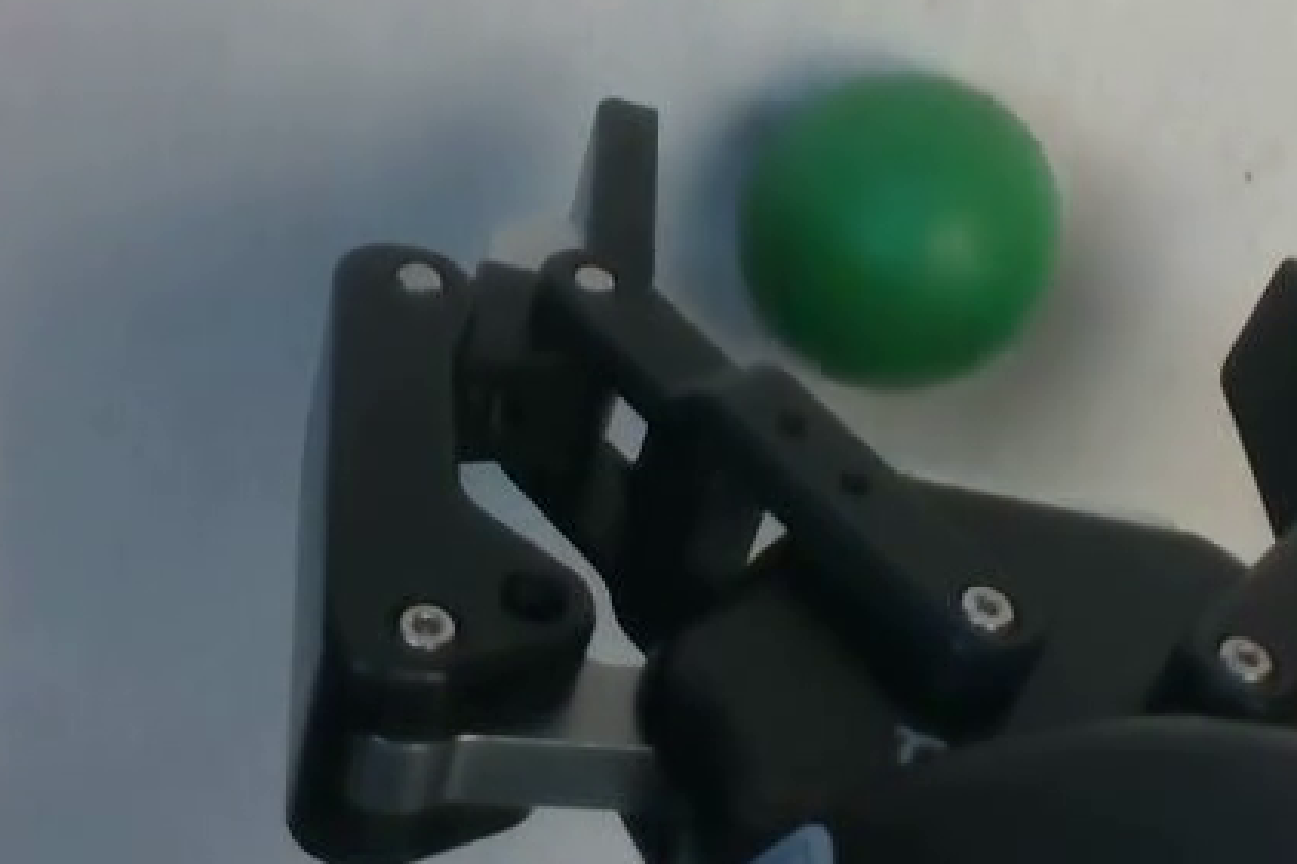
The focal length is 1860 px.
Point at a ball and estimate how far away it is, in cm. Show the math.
Position in the image: (898, 225)
Endpoints: (736, 227), (1058, 227)
Span in pixels = 1058 - 736 = 322 px
Actual span ~ 4.3 cm
Depth = focal length * actual span / span in pixels = 1860 * 4.3 / 322 = 24.8 cm
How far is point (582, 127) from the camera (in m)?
0.269
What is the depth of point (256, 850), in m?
0.352
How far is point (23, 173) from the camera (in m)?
0.270
